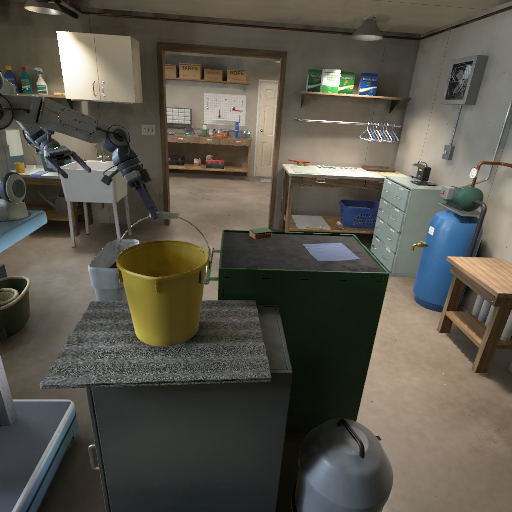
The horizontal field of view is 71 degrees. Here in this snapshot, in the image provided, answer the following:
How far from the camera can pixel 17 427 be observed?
153.5 centimetres

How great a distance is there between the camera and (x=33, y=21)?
12.494 feet

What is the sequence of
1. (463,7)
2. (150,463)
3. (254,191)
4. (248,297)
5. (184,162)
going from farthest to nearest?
(184,162)
(254,191)
(463,7)
(248,297)
(150,463)

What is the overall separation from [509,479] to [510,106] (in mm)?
2508

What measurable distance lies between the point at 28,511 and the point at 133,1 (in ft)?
13.167

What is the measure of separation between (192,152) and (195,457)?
7.624 m

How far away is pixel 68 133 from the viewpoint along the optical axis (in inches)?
38.12

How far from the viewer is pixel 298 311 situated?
1.467 metres

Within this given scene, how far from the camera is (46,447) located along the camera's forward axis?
145.7 cm

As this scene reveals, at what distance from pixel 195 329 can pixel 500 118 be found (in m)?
3.001

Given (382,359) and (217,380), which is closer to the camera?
(217,380)

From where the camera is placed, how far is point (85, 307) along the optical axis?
2.829 m

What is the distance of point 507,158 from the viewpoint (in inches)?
107.58

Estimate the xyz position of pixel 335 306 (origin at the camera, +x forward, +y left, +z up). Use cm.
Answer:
(146.7, -32.7, -20.8)

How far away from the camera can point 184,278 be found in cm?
102.1

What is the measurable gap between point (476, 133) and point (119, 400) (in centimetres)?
342.1

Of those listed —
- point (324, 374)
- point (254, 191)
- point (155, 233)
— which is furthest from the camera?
point (254, 191)

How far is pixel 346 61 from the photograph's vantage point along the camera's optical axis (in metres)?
4.124

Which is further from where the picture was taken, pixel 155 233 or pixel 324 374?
pixel 155 233

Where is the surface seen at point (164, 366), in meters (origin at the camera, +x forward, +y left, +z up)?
(1.036, 0.266, -0.321)

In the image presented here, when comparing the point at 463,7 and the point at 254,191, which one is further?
the point at 254,191

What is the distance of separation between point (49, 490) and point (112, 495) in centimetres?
50.6

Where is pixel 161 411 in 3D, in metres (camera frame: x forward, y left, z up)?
(1.093, 0.290, -0.477)
